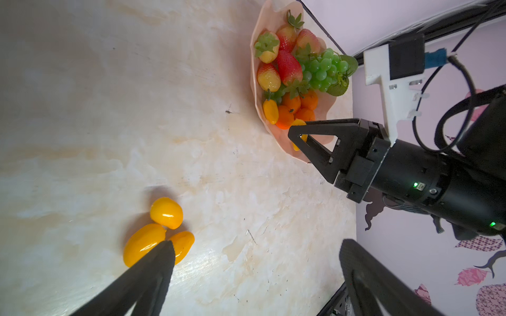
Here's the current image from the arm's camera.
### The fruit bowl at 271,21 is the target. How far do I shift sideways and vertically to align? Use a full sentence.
The in-plane displacement between the gripper axis and the fruit bowl amounts to 2.7 cm right and 13.3 cm up.

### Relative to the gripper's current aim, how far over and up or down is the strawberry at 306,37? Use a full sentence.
Relative to where the gripper currently aims, the strawberry at 306,37 lies 8.4 cm right and 11.3 cm up.

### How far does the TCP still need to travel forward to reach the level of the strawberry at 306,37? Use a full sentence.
Moving straight along its axis, the tool tip reaches the level of the strawberry at 306,37 after 26.7 cm.

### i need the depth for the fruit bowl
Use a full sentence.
The fruit bowl has a depth from the camera of 27.3 cm.

